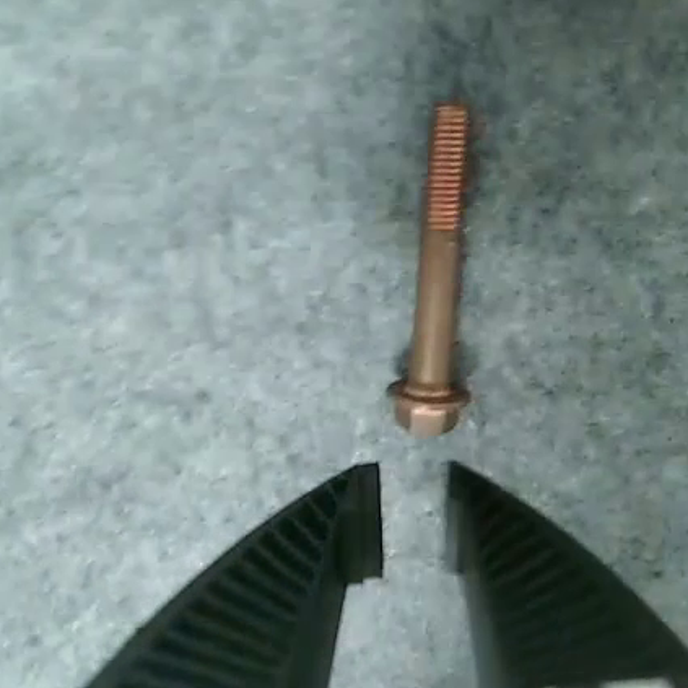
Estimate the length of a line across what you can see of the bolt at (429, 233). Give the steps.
Real size: about 7.2 cm
Endpoints: (428, 435), (431, 124)
Apparent size = sqrt((431 - 428)^2 + (435 - 124)^2) = 311 px
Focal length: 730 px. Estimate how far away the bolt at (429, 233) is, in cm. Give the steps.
Distance = focal length * real size / apparent size = 730 * 7.2 / 311 = 16.9 cm
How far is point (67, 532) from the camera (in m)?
0.200
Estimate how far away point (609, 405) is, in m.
0.191
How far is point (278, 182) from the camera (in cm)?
17.1
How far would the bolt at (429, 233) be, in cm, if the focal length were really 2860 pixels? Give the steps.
Distance = focal length * real size / apparent size = 2860 * 7.2 / 311 = 66.2 cm
